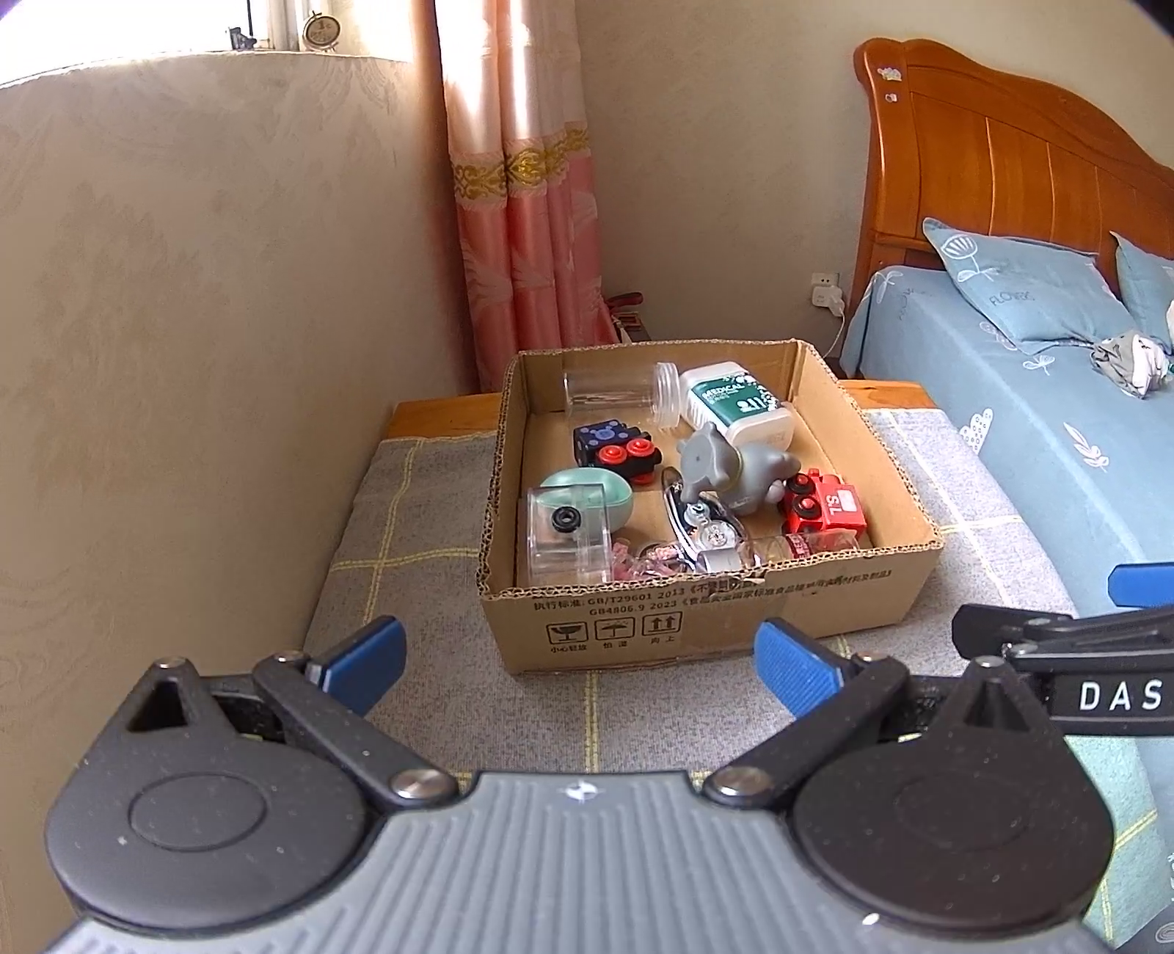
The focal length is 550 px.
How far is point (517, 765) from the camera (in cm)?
26.5
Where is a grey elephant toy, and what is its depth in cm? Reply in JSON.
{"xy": [748, 475], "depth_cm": 32.7}
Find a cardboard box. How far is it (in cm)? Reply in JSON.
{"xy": [682, 617], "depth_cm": 27.1}
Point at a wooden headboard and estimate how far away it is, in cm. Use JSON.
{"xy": [972, 147], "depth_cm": 91.5}
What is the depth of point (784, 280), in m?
1.371
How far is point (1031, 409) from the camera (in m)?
0.667
